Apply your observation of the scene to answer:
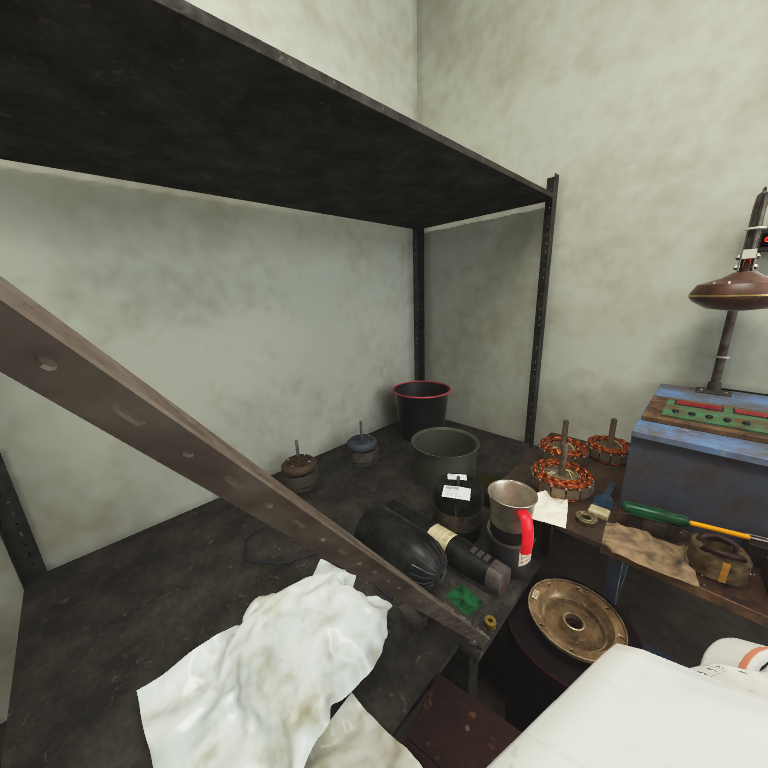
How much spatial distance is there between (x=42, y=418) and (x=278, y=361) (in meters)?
0.671

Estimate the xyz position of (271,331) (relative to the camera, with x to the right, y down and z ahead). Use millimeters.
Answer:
(-435, -203, 1235)

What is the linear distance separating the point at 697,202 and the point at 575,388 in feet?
2.278

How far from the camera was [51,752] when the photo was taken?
1.704ft

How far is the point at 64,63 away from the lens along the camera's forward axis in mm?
440

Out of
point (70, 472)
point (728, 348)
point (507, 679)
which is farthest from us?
point (728, 348)

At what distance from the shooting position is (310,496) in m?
1.162

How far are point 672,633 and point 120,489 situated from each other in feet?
5.959

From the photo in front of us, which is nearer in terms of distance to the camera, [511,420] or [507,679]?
[507,679]

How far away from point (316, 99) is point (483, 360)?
4.206ft

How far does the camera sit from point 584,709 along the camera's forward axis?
0.196 feet

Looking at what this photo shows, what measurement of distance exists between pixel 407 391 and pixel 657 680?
1.622 m

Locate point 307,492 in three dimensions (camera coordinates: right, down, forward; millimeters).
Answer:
(-285, 404, 1187)

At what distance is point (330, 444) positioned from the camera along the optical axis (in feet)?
5.030

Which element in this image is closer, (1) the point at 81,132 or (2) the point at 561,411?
(1) the point at 81,132

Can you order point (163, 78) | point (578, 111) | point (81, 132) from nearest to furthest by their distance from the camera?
point (163, 78) < point (81, 132) < point (578, 111)

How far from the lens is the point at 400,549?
29.80 inches

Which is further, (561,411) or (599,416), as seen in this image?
(561,411)

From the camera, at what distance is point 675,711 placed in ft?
0.200

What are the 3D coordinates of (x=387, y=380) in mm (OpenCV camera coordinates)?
(19, -19, 1739)

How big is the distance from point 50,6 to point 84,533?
3.792ft

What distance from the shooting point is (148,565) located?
0.884 meters

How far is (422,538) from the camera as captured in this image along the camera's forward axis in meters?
0.770
